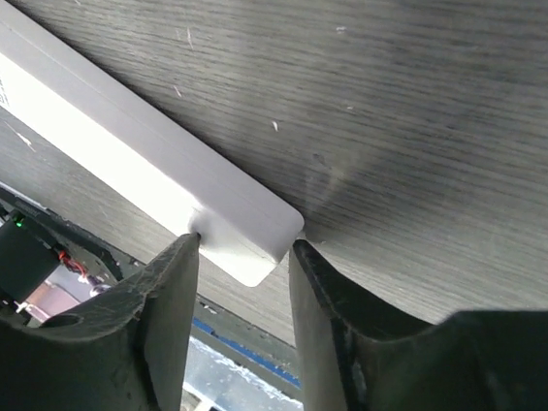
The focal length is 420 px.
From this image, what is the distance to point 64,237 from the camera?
34.0 centimetres

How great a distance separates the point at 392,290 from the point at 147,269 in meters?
0.084

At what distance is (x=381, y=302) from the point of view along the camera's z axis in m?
0.088

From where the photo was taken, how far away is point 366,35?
0.082 meters

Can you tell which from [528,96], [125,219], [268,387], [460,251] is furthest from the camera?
[268,387]

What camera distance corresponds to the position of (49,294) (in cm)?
68.9

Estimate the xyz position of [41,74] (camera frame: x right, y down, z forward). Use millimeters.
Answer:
(-75, -42, 129)

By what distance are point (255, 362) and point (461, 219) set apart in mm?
247

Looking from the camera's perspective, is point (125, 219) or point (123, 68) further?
point (125, 219)

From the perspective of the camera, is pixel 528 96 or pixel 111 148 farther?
pixel 111 148

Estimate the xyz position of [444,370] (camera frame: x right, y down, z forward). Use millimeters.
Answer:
(15, 14, 38)

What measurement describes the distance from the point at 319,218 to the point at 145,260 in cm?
19.3

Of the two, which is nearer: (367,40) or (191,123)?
(367,40)

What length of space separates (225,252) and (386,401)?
9.7 cm

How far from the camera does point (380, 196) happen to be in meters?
0.115

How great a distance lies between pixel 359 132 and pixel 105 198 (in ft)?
0.601

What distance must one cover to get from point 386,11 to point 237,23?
0.118ft

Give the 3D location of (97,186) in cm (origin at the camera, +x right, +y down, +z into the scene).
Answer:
(-10.1, -1.1, 23.3)

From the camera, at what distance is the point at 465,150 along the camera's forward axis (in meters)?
0.090

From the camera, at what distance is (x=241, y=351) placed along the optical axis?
0.318 m

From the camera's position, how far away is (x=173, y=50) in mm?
115

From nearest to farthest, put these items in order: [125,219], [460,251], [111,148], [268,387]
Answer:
[460,251], [111,148], [125,219], [268,387]

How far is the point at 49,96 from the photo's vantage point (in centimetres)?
13.1
